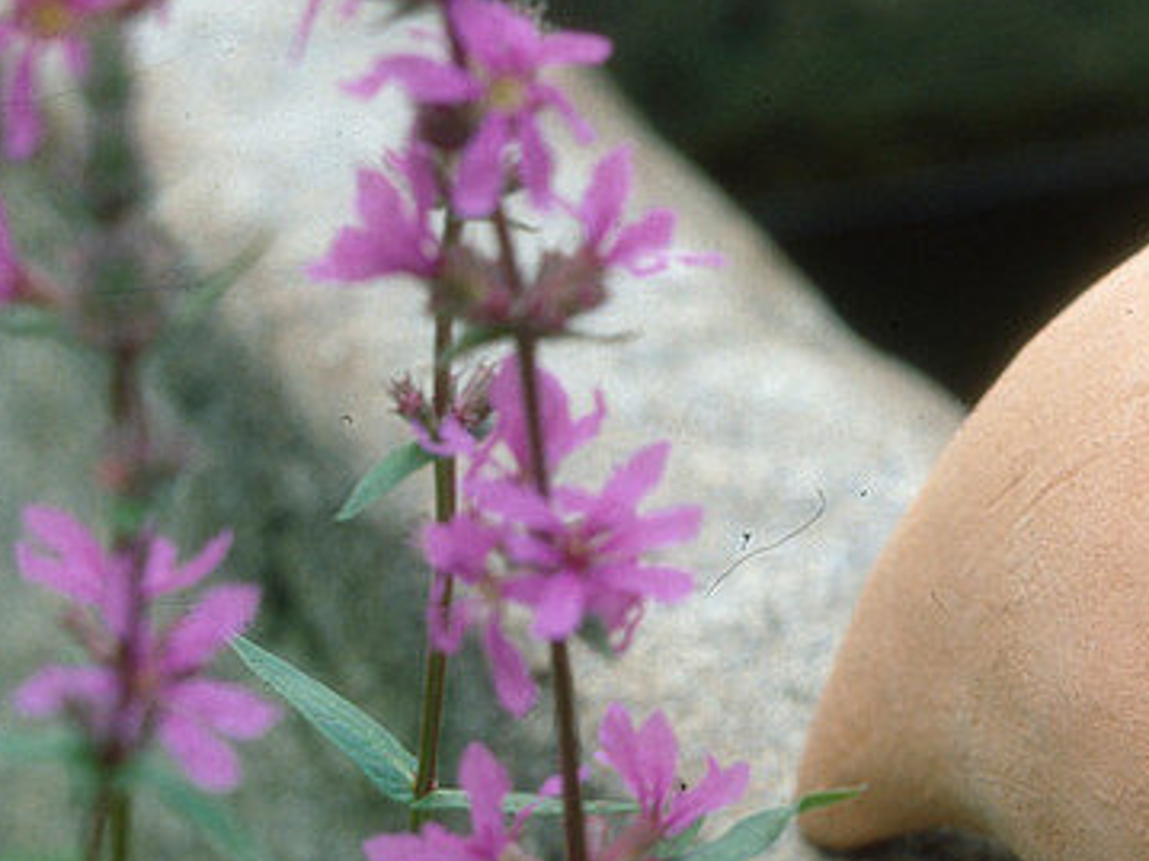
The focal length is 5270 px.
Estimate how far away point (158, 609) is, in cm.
33.5
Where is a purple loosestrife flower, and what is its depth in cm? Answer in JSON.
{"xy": [142, 644], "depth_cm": 33.2}
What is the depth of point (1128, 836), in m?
0.43
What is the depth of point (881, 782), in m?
0.47
